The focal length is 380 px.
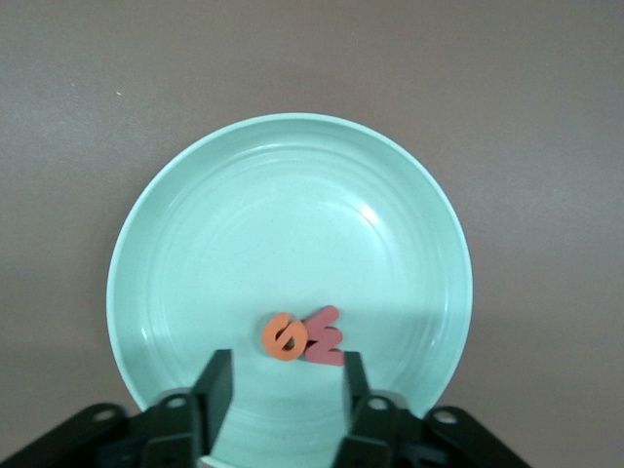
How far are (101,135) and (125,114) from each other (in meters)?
0.02

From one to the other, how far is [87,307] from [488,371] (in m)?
0.25

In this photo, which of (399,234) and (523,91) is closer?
(399,234)

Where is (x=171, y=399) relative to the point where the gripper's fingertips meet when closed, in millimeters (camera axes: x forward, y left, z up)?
(-49, 33, 10)

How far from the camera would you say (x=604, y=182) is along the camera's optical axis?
265 mm

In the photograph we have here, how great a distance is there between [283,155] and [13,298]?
0.548ft

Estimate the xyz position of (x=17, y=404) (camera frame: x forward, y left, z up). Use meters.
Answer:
(0.204, 0.162, -0.092)

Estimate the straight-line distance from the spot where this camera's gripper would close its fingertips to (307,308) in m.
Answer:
0.06

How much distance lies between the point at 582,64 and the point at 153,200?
296 millimetres

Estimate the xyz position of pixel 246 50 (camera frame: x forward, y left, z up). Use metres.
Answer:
(0.223, 0.041, 0.110)

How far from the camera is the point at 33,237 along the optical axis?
204 millimetres

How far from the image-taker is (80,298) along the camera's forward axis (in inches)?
8.22

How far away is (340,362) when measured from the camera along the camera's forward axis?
0.733ft

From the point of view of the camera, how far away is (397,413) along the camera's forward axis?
0.366 ft

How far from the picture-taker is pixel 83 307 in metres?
0.21

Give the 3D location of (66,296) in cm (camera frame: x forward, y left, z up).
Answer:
(20.8, 13.8, -3.4)

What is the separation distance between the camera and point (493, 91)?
250 millimetres

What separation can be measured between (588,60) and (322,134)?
20.6 cm

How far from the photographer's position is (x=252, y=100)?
22.3cm

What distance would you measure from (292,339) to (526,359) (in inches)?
6.43

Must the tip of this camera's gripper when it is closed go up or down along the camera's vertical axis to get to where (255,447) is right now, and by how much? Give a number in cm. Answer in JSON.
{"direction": "down", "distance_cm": 6.0}

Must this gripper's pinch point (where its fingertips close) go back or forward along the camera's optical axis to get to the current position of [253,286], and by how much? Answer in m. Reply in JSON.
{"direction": "forward", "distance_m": 0.054}

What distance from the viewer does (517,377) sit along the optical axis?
10.00 inches

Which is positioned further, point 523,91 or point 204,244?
point 523,91
